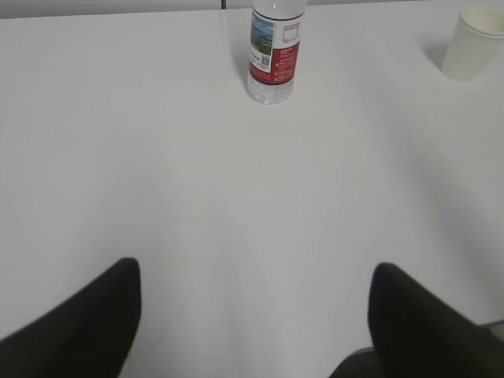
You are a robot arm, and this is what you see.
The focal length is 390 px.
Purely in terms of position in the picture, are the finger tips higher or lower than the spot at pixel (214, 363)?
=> higher
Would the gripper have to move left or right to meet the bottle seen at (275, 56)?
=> right
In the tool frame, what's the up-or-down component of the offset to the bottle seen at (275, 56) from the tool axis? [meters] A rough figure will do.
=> up 0.04 metres
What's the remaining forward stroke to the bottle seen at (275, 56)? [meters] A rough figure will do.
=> about 0.38 metres
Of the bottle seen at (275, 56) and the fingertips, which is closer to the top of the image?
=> the bottle seen at (275, 56)
